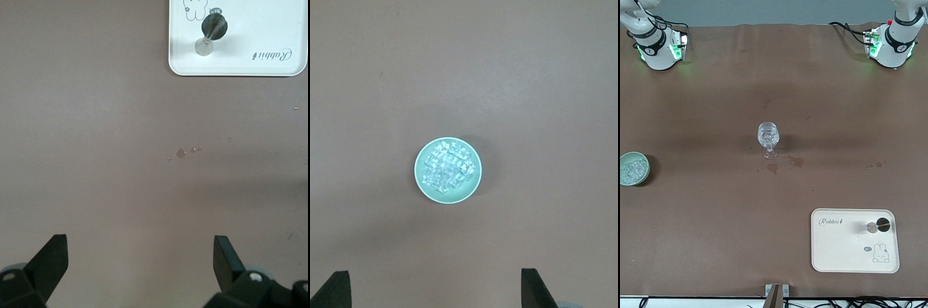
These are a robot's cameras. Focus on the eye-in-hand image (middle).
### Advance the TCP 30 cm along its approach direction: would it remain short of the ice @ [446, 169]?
yes

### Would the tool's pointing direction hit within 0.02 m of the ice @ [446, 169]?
yes

